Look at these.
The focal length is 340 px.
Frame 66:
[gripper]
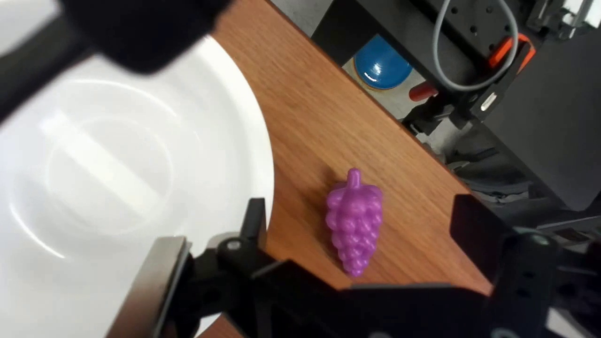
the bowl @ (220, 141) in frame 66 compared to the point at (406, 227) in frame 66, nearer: The bowl @ (220, 141) in frame 66
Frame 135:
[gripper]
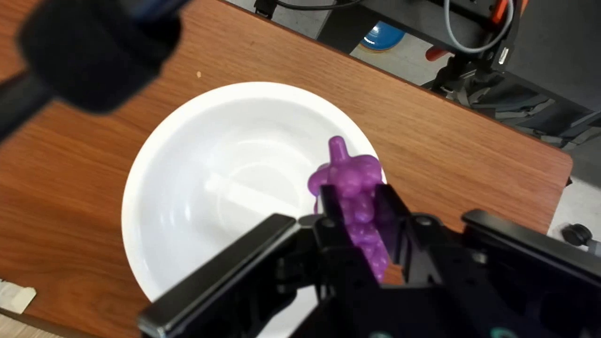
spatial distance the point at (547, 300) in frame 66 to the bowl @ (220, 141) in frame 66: 17.6 centimeters
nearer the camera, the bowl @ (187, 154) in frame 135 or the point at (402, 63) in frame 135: The bowl @ (187, 154) in frame 135
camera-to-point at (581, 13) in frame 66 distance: 29.5 centimeters
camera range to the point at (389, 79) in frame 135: 35.0 centimeters
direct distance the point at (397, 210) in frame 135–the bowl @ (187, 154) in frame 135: 20.5 centimeters
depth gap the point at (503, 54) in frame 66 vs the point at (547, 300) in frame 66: 23.3 centimeters
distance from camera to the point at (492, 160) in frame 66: 97.8 centimeters
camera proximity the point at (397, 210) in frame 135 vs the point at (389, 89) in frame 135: The point at (397, 210) in frame 135
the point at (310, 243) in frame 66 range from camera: 26.6 centimeters
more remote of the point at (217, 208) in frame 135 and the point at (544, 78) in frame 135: The point at (544, 78) in frame 135
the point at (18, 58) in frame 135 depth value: 30.6 centimeters
